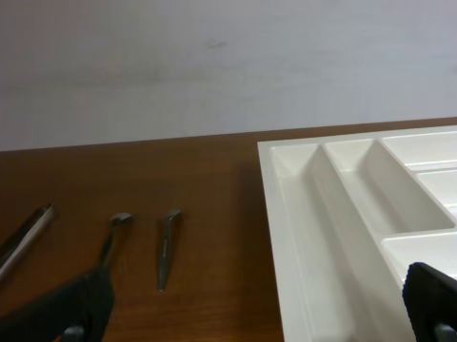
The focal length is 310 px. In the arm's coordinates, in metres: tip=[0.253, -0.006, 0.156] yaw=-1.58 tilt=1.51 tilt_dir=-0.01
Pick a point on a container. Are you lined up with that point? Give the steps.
Container: at (284, 228)
Spot straight below the gripper: below the image
Gap right in the image ≈ 0.016 m
Gap up in the image ≈ 0.155 m
Image right, in the arm's axes = (cos(yaw), sin(yaw)) = (cos(-1.58), sin(-1.58)) = (-0.009, -1.000)
Image up, in the arm's axes = (-sin(yaw), cos(yaw)) = (1.000, -0.009)
Move = gap right × image right + gap up × image up = 0.016 × (-0.009, -1.000) + 0.155 × (1.000, -0.009) = (0.155, -0.017) m
Goal = tip + move = (0.253, -0.006) + (0.155, -0.017) = (0.408, -0.023) m
Length of the move = √(0.155² + (-0.017)²) = 0.156 m
Lined up (within 0.02 m)? 0.156 ≥ 0.02, so no
